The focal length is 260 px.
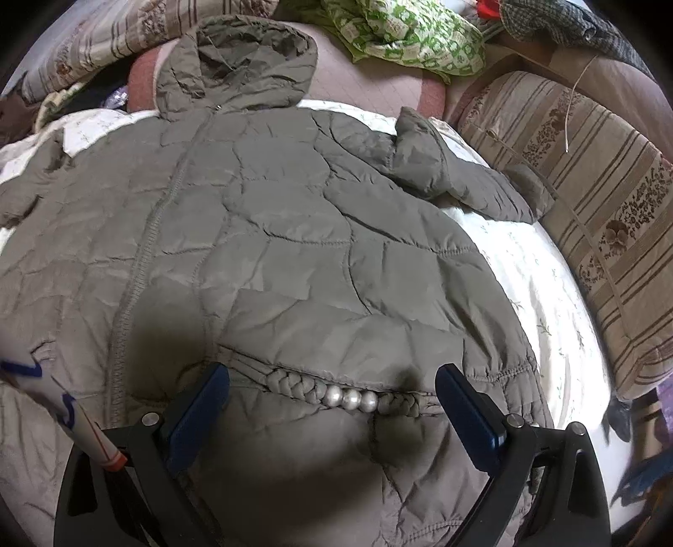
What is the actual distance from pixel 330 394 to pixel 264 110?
40.2cm

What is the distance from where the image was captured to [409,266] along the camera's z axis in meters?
0.175

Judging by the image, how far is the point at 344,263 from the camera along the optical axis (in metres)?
0.169

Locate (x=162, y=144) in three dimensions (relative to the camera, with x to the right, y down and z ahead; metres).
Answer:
(-0.214, -0.185, 0.236)

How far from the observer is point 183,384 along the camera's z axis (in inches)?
4.18

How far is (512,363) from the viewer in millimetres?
138

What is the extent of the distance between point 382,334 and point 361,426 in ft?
0.168

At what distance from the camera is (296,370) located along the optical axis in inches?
4.70

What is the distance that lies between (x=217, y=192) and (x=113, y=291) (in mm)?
124

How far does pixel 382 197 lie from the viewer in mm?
226

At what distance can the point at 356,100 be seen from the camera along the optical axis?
0.468 m

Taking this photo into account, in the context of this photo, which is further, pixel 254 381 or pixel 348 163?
pixel 348 163

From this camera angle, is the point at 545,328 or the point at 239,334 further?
the point at 545,328

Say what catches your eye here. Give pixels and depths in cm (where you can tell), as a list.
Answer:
- white leaf-print sheet (534, 274): 26.9 cm
- pink mat (358, 80): 43.2 cm
- dark checked garment (589, 25)
- olive-grey quilted hooded jacket (261, 235): 17.3 cm
- green-and-white patterned cloth (403, 33)

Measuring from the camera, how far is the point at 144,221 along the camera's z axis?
16.5 centimetres

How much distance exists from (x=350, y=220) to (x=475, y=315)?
122 millimetres

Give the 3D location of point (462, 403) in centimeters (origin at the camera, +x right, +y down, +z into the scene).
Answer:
(4.9, 4.2, 8.2)

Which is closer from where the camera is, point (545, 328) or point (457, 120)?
point (545, 328)
